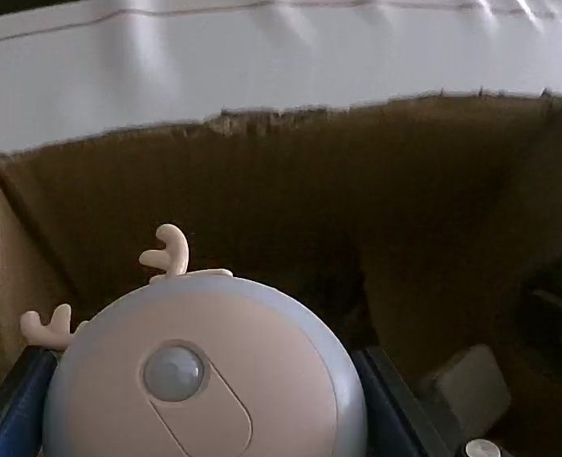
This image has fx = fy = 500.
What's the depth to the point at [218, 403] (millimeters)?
89

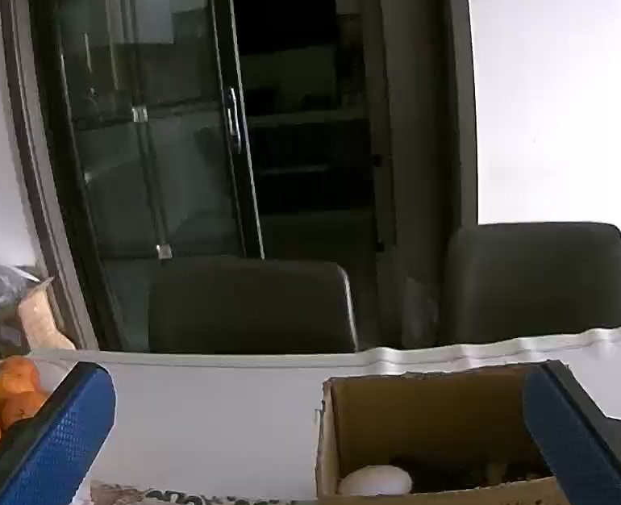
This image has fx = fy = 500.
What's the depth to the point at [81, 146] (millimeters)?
1677

